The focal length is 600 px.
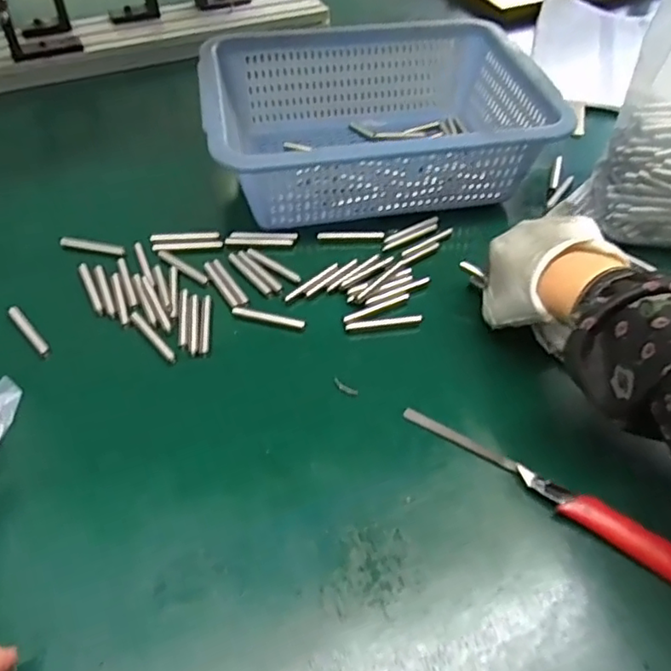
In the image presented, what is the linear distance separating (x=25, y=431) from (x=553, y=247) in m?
0.365

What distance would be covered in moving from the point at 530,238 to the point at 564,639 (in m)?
0.244

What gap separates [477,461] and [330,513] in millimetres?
100

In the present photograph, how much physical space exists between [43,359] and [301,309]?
19.3 cm

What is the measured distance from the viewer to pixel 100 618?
319mm

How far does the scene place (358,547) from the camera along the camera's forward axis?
0.346 m

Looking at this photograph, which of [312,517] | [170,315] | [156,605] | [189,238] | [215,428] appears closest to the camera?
[156,605]

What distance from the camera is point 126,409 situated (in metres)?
0.409

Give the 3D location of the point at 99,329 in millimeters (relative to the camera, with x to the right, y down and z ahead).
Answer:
(-180, -4, 456)

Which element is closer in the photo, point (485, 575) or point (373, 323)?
point (485, 575)

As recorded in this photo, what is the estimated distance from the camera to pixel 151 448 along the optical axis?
0.388 metres

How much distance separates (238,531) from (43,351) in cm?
20.9

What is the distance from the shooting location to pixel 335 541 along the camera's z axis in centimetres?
34.9

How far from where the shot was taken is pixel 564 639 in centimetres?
31.5

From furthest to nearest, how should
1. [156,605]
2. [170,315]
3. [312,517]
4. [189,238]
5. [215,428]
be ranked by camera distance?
1. [189,238]
2. [170,315]
3. [215,428]
4. [312,517]
5. [156,605]

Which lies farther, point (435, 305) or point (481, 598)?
point (435, 305)

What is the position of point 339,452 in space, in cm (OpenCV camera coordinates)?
(0.2, 7.6, 38.8)

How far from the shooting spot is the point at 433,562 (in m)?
0.342

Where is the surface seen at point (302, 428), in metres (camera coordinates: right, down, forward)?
(-0.022, 0.062, 0.400)

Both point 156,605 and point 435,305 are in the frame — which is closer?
point 156,605

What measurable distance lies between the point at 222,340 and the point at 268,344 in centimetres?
3.5

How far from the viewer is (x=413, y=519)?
1.175 feet

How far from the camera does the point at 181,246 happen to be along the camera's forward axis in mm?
521
